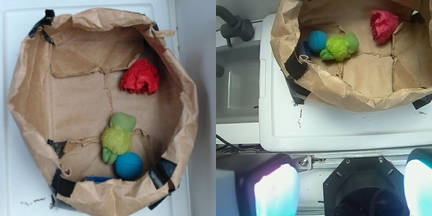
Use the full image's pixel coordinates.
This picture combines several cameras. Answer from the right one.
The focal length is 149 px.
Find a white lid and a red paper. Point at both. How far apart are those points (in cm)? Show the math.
White lid: pixel (362, 126), depth ~ 28.9 cm
Red paper: pixel (382, 25), depth ~ 26.0 cm
Gap across the image ~ 18.7 cm
Depth gap = 28.9 - 26.0 = 2.9 cm
Distance = sqrt(gap across the image**2 + depth gap**2) = sqrt(18.7**2 + 2.9**2) = 18.9 cm
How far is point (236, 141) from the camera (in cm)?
29.6
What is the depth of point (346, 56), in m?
0.283
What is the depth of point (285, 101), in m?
0.298
